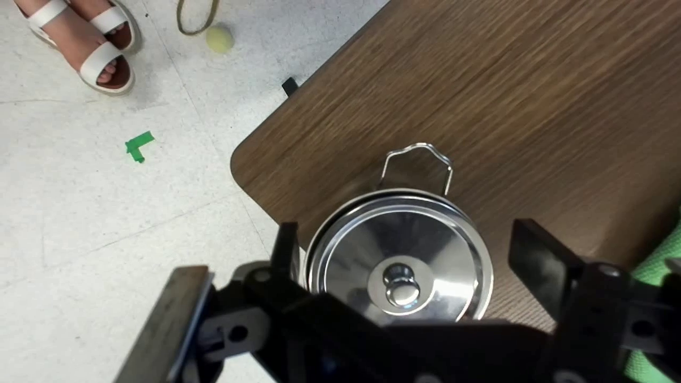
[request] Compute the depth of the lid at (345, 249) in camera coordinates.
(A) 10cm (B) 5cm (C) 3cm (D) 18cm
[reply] D
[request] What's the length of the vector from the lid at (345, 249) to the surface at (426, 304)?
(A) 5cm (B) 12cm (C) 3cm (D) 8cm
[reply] A
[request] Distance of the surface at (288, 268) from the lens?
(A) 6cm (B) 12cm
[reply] B
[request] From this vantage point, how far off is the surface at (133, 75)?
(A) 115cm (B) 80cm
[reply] B
